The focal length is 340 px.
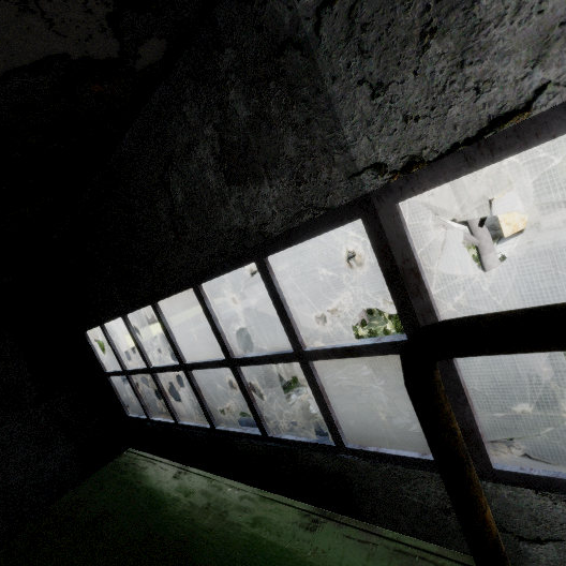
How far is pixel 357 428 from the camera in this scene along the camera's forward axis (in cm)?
657

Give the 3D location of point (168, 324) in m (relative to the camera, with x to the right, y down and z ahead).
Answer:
(-1.78, 0.65, 5.41)

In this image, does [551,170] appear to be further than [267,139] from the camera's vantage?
Yes

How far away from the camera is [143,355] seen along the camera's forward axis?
20.8 ft

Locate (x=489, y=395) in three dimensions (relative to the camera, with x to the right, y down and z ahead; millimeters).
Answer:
(4843, 2636, 7844)

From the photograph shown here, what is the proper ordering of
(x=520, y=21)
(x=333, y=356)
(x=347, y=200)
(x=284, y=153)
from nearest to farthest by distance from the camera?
1. (x=520, y=21)
2. (x=347, y=200)
3. (x=284, y=153)
4. (x=333, y=356)

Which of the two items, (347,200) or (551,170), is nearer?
(347,200)

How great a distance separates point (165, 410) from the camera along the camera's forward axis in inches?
540

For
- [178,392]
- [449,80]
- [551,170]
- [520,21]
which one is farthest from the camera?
[551,170]

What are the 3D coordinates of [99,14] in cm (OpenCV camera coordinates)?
(-124, -181, 241)

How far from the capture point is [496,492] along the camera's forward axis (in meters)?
2.67

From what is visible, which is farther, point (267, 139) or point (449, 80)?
point (267, 139)

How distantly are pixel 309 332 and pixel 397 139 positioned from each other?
13.0 meters

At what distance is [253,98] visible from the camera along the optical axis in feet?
9.32

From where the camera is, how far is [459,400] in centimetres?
265

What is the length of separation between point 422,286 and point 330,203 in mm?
955

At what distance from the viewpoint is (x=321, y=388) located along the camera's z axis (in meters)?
3.64

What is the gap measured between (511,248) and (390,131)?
20234mm

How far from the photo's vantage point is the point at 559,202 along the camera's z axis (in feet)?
75.2

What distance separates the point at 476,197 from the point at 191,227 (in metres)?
23.0

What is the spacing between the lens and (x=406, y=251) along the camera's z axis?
2.51m

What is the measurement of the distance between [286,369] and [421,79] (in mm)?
12432

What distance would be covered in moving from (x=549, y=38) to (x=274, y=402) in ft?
39.7
